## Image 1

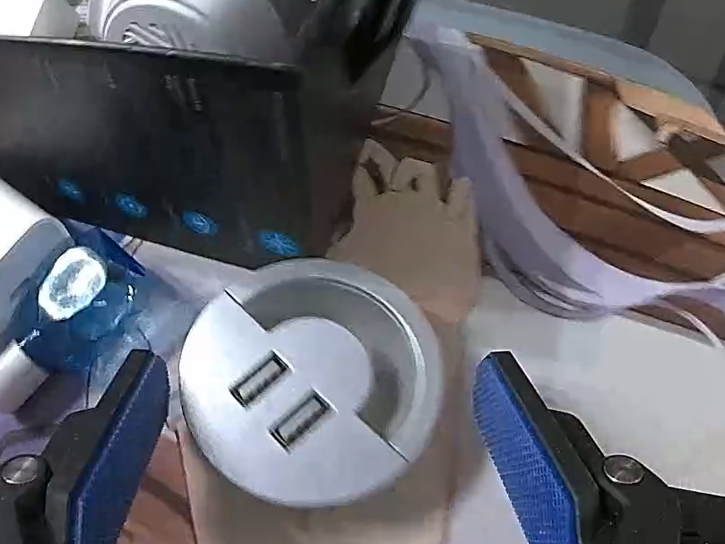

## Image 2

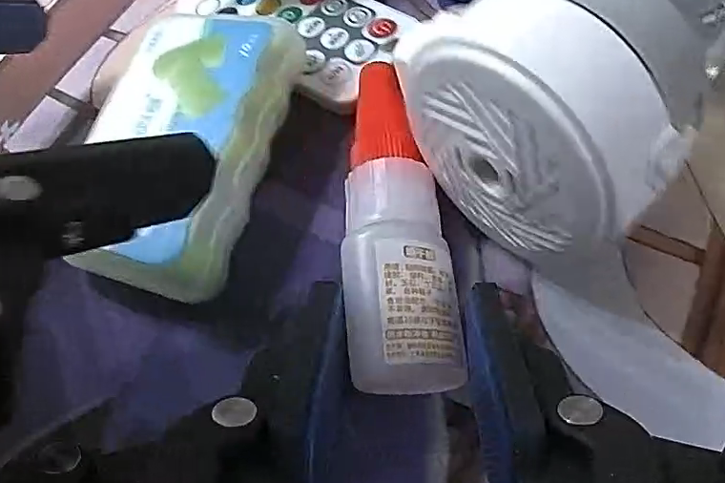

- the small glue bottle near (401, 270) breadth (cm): 2
